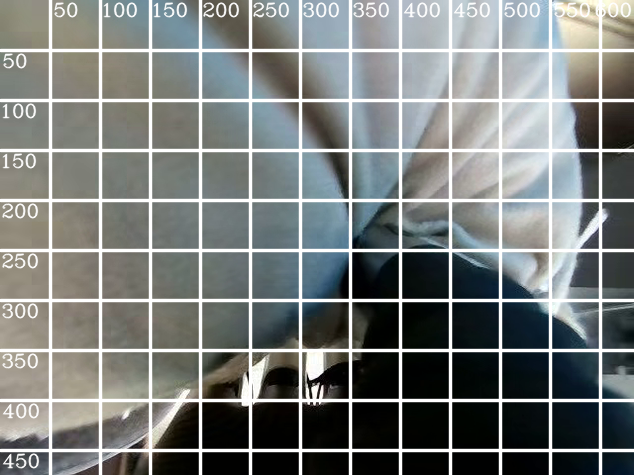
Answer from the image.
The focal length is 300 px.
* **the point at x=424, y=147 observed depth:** 7.6 centimetres
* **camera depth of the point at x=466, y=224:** 8.2 centimetres
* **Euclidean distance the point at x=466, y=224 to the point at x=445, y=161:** 1.8 centimetres
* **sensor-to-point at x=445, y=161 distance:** 7.6 centimetres
